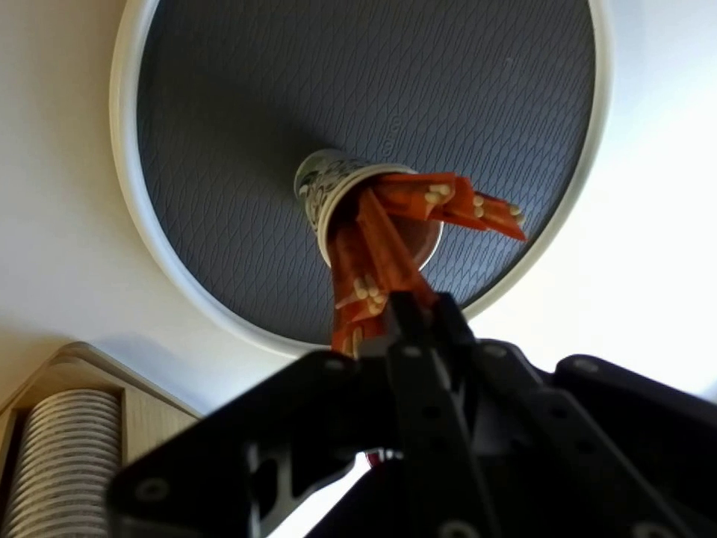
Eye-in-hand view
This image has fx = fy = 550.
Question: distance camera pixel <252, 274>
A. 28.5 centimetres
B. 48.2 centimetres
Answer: B. 48.2 centimetres

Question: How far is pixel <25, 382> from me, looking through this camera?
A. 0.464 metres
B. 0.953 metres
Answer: A. 0.464 metres

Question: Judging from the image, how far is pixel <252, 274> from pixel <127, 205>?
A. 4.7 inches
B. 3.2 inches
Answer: A. 4.7 inches

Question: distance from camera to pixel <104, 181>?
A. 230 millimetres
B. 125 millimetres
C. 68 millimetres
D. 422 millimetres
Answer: D. 422 millimetres

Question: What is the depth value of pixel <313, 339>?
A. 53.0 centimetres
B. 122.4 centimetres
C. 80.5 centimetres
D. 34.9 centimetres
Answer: A. 53.0 centimetres

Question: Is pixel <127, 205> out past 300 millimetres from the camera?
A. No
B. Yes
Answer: B. Yes

